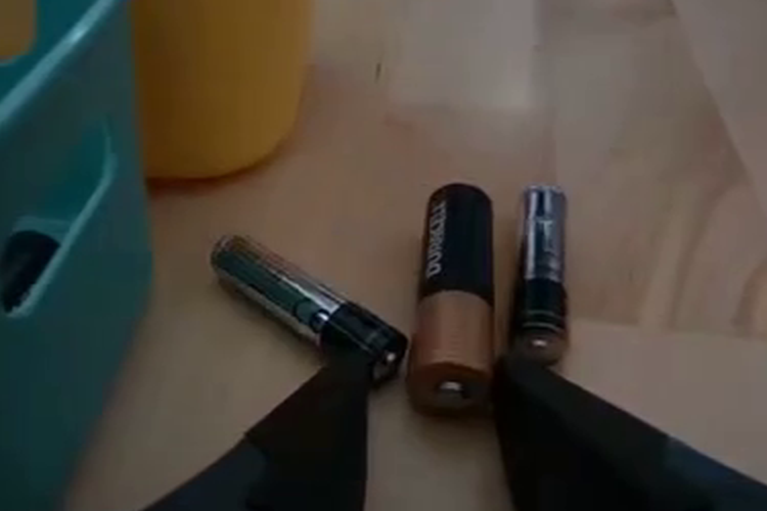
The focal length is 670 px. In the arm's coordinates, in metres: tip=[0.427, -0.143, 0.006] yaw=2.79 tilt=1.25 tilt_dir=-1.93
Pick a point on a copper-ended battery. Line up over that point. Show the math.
Copper-ended battery: pixel (453, 291)
Where the gripper would land: (429, 382)
Error right in the image ≈ 0.003 m
Error up in the image ≈ 0.014 m
Image right, in the arm's axes = (cos(yaw), sin(yaw)) = (cos(2.79), sin(2.79)) = (-0.939, 0.344)
Image up, in the arm's axes = (-sin(yaw), cos(yaw)) = (-0.344, -0.939)
Move = error right · image right + error up · image up = 0.003 · (-0.939, 0.344) + 0.014 · (-0.344, -0.939) = (-0.008, -0.012) m
New position = tip + move = (0.427, -0.143) + (-0.008, -0.012) = (0.419, -0.155) m
Distance to move = √((-0.008)² + (-0.012)²) = 0.014 m
Lined up to begin with (within 0.02 m)? 0.014 < 0.02, so yes
